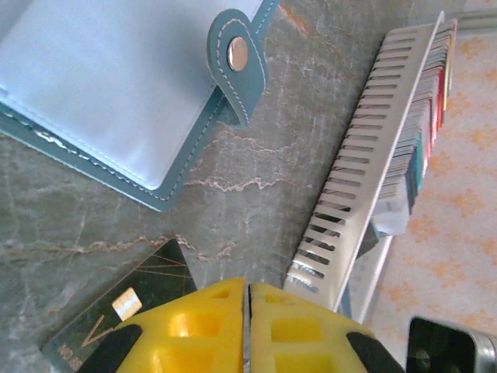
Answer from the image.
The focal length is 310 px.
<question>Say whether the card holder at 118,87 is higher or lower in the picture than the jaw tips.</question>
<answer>Higher.</answer>
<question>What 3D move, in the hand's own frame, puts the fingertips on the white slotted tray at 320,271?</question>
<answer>0.046 m right, 0.063 m down and 0.085 m forward.</answer>
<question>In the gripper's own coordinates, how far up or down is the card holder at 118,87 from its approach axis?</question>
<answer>0.061 m up.</answer>
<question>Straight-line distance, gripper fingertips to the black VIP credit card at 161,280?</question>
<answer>About 0.043 m.</answer>
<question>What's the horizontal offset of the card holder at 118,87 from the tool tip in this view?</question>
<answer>0.035 m left.</answer>
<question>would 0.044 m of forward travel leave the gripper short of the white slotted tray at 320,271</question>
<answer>Yep.</answer>
